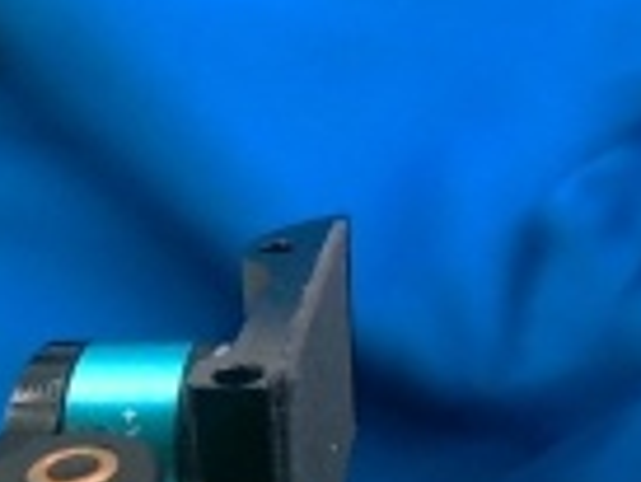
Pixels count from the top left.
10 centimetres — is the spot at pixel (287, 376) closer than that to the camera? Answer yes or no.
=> yes
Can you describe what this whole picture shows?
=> A bright blue, softly wrinkled surface that looks like fabric fills most of the view, with darker folds running across it. At the lower left is a dark mechanical part with an upright, angled plate and holes in it, beside a shiny teal band and a copper-coloured ring. The picture is rather blurry, and no other separate objects stand out on the blue.
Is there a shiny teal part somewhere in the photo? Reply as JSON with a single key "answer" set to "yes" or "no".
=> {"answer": "yes"}
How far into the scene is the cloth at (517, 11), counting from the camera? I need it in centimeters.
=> 21.6 centimetres
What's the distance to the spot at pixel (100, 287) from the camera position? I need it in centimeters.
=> 18.3 centimetres
